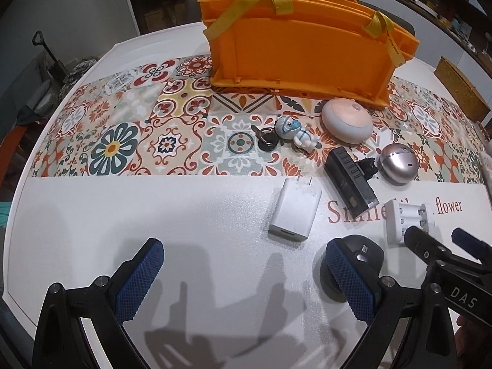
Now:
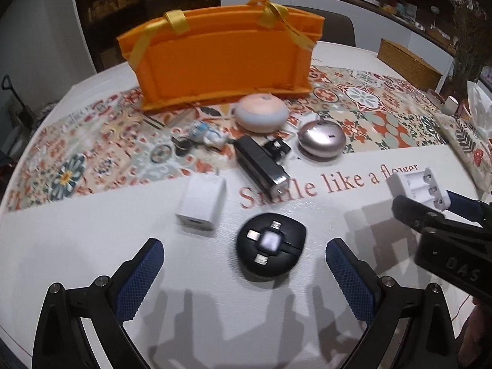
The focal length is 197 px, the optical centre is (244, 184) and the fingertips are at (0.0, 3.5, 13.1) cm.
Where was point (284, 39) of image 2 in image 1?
[379, 50]
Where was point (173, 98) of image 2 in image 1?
[252, 80]
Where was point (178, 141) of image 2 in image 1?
[261, 133]
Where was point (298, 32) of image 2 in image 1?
[397, 49]
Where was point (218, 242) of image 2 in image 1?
[306, 256]
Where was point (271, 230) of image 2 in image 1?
[361, 253]
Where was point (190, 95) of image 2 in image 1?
[271, 80]
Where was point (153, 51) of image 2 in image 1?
[242, 24]
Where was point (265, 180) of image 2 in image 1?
[356, 200]
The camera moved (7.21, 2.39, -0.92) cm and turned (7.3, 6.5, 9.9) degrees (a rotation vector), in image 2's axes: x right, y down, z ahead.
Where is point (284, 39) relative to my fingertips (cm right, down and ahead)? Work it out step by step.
In image 1: (379, 50)
Lens distortion: too large to triangulate
Estimated depth ≈ 21.5 cm
Right of the camera ≈ 5.4 cm
Down from the camera ≈ -20.0 cm
From the fingertips = (right, down, depth) − fingertips = (5.4, -20.0, 21.5) − (0.0, 3.5, 13.1) = (5.4, -23.5, 8.4) cm
Between the fingers? no
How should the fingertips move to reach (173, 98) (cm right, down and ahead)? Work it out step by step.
In image 1: (252, 80)
Lens distortion: too large to triangulate
Estimated depth ≈ 28.4 cm
Right of the camera ≈ -11.5 cm
Down from the camera ≈ -13.9 cm
From the fingertips = (right, down, depth) − fingertips = (-11.5, -13.9, 28.4) − (0.0, 3.5, 13.1) = (-11.5, -17.4, 15.3) cm
Between the fingers? no
